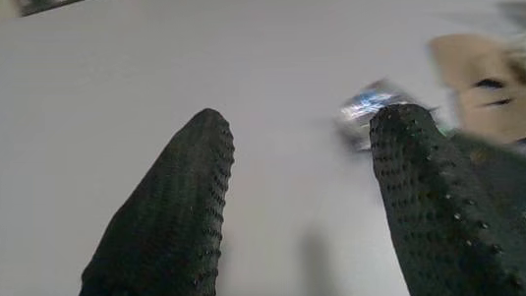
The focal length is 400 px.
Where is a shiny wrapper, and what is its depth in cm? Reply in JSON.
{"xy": [356, 113], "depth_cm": 25.2}
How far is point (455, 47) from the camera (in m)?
0.34
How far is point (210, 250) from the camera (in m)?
0.07
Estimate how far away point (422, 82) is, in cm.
31.0
